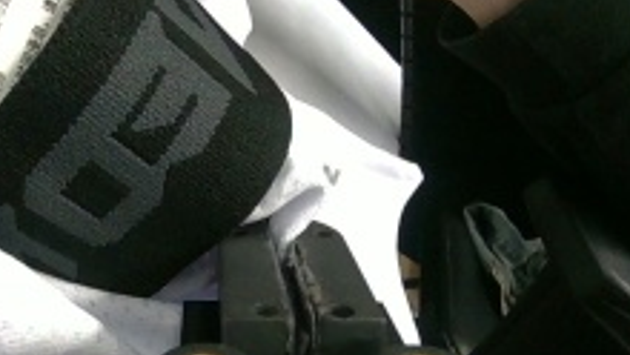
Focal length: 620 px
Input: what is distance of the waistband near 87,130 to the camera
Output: 10 centimeters, roughly.
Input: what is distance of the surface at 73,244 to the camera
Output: 11 centimeters, roughly.
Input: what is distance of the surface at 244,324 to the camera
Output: 8 centimeters, roughly.
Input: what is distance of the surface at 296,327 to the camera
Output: 9 centimeters, roughly.
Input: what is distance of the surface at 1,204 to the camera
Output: 9 centimeters, roughly.
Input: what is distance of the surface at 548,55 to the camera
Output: 27 centimeters, roughly.
